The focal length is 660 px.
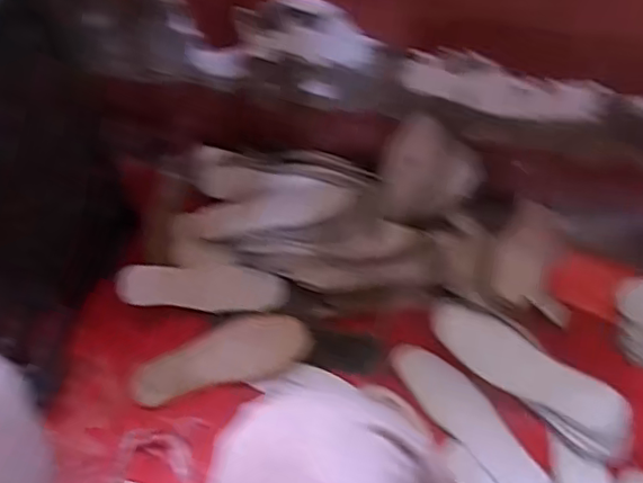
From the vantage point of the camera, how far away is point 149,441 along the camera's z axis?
0.791m

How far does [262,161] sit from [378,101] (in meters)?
0.190

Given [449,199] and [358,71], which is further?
[449,199]

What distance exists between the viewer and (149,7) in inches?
32.19

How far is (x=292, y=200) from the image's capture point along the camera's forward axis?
0.927 m

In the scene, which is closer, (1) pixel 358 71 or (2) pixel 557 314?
(1) pixel 358 71

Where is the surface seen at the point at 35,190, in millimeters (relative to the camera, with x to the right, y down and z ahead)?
(-340, -60, 751)

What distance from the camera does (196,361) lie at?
0.858 metres

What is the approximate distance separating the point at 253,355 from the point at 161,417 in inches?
5.58

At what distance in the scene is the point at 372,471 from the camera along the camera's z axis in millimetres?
358

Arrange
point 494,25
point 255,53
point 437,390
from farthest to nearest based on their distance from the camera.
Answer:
point 437,390 → point 255,53 → point 494,25

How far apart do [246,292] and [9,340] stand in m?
0.305

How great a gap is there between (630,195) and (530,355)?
0.859 feet

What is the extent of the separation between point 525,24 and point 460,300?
0.343m

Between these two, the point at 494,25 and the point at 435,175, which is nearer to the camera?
the point at 494,25

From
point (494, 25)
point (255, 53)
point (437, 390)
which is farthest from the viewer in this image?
point (437, 390)

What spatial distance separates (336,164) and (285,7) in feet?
0.802

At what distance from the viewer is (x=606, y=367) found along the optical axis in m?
0.893

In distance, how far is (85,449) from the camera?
30.95 inches

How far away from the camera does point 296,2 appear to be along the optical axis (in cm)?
72.2

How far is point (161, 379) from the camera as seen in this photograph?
0.840 metres

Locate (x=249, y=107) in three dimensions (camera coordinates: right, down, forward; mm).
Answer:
(-103, -191, 927)

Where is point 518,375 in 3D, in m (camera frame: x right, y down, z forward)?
(0.242, 0.166, 0.846)
